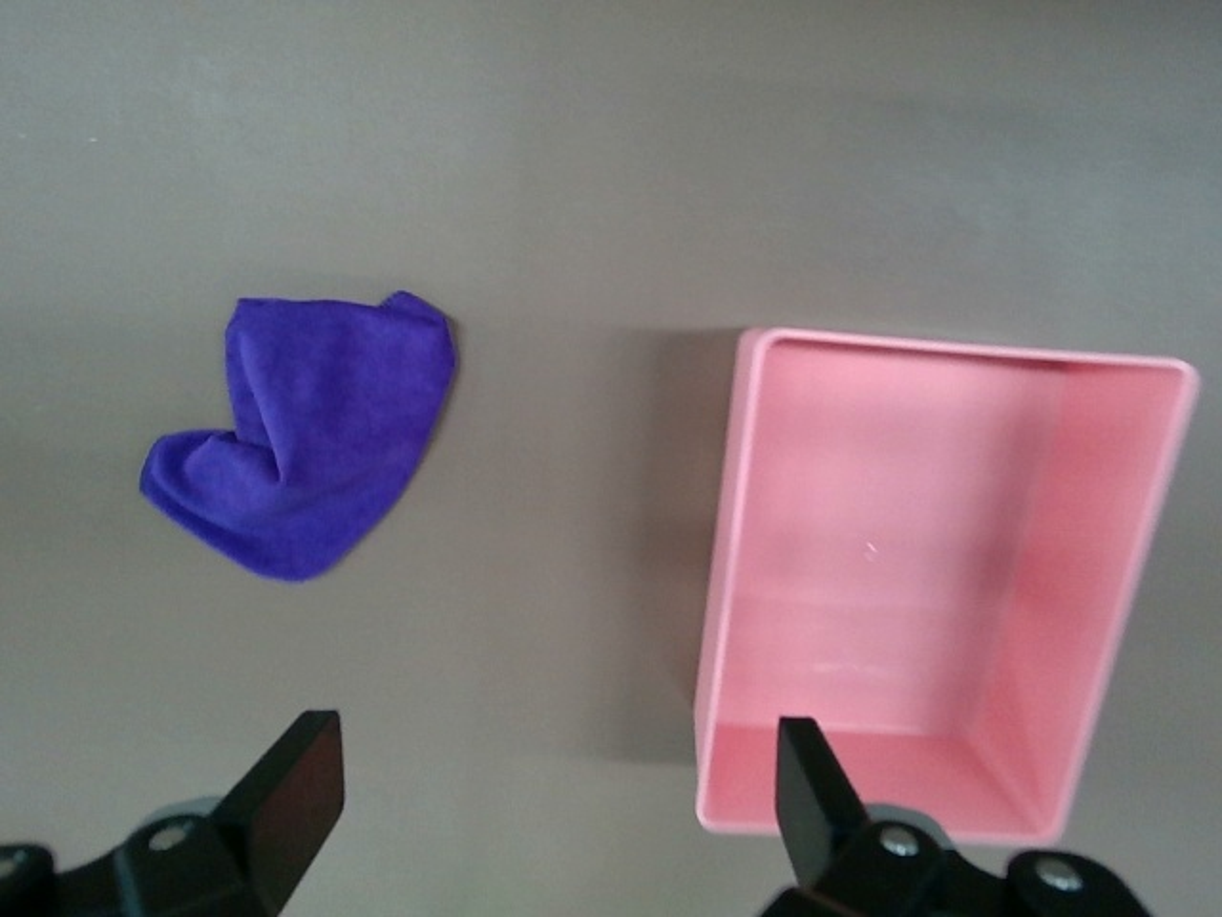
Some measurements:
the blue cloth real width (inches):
5
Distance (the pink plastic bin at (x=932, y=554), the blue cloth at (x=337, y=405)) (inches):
16
